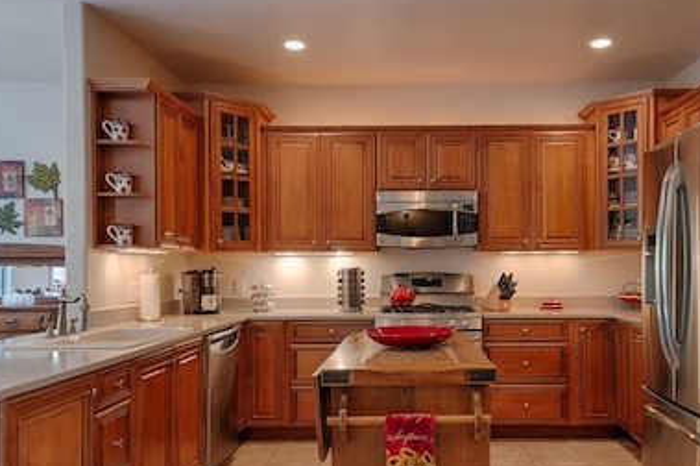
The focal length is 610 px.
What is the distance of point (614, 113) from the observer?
4682mm

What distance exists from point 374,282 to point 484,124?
160 centimetres

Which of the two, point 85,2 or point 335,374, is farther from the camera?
point 85,2

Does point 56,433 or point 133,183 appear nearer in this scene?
point 56,433

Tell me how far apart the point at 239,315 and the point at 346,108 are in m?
1.96

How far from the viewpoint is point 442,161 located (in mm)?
4922

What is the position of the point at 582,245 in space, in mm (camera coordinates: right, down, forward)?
(1863, 98, 4773)

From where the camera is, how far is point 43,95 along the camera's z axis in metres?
5.71

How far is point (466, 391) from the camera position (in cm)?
213

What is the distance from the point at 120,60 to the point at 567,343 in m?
3.68

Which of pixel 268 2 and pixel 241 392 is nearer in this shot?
pixel 268 2

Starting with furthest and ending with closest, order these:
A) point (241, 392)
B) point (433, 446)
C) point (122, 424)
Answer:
point (241, 392), point (122, 424), point (433, 446)

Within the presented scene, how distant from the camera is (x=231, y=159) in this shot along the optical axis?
16.0 feet

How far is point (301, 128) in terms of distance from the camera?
5013 mm

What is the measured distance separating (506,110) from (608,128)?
0.87m

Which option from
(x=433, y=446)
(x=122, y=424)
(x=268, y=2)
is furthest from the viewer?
(x=268, y=2)

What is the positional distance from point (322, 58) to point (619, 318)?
114 inches

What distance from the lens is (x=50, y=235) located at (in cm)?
564

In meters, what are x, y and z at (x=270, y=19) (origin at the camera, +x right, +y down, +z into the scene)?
(-0.48, -1.31, 3.98)

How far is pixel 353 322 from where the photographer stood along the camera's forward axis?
15.1ft

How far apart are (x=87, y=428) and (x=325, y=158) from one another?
303 cm

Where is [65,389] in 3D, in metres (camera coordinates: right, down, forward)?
(-1.01, 0.56, 2.25)

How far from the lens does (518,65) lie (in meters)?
4.71
